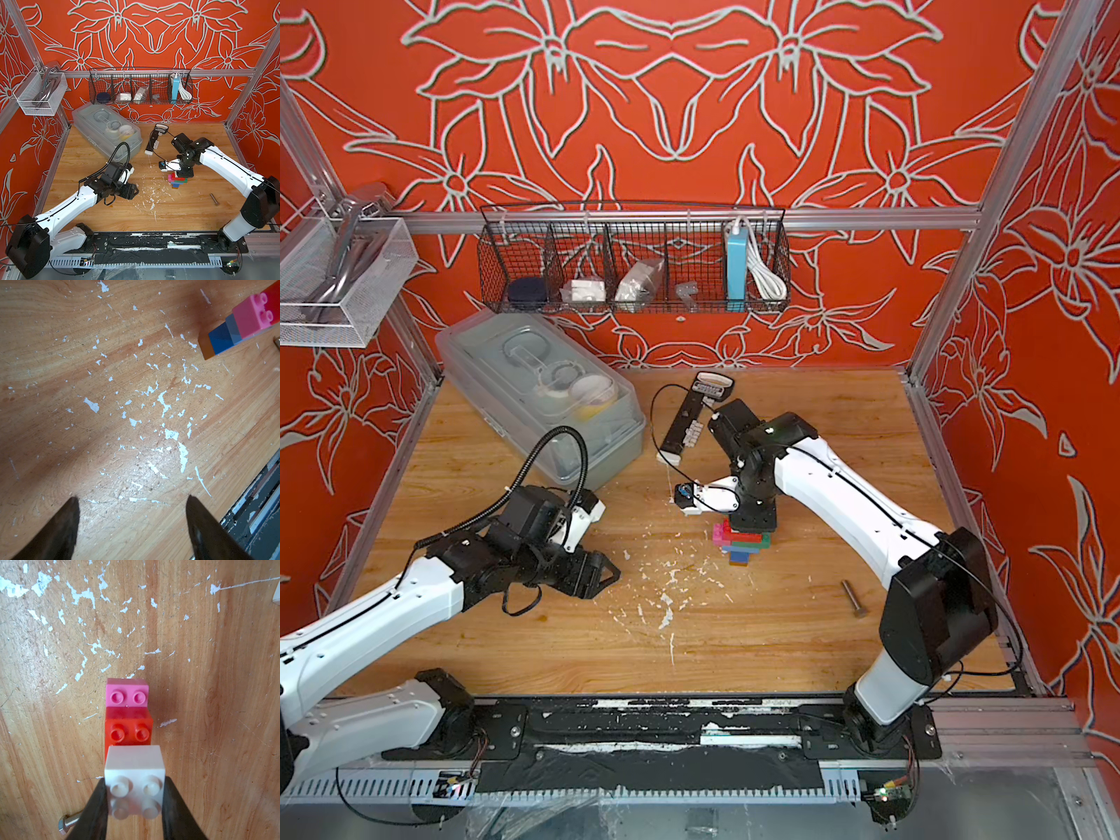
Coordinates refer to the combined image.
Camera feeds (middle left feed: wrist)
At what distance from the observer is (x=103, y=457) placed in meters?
0.18

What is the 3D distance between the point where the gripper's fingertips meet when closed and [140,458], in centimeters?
10.1

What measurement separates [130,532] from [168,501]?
0.194 feet

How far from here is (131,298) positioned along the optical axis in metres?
0.21

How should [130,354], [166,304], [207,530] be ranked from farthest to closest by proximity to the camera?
[166,304] > [130,354] > [207,530]

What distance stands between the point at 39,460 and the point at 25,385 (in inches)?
2.82

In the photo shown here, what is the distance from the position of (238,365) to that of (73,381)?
280 mm

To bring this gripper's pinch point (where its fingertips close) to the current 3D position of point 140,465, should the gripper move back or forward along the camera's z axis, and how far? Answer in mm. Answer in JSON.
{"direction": "forward", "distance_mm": 101}

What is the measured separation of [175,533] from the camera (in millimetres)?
212

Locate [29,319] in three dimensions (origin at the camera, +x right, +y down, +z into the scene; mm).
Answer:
(-116, -99, 154)

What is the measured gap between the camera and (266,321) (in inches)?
6.12

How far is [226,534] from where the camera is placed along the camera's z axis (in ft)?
0.22

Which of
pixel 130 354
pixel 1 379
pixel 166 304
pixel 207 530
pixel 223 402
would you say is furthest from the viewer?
pixel 223 402

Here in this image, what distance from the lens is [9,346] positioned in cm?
14.6

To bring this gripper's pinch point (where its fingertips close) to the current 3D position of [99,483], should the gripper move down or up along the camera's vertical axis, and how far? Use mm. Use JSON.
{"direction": "down", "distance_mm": 19}

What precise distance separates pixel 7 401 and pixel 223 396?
0.961ft

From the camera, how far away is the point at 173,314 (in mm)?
235

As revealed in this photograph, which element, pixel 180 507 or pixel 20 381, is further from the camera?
pixel 180 507

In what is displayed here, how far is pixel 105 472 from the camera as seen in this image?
0.585ft

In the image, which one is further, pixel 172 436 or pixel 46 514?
pixel 172 436

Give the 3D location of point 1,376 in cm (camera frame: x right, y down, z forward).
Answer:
(-13.4, -4.0, 14.2)

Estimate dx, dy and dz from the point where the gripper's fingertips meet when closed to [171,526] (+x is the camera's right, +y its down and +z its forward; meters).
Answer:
(0.045, 0.081, 0.113)

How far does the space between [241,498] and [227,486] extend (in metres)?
0.04

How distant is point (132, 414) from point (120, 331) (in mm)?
101

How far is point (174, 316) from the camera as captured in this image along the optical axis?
0.771ft

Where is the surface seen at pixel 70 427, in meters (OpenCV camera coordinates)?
(-0.075, 0.008, 0.165)

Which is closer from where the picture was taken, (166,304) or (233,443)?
(166,304)
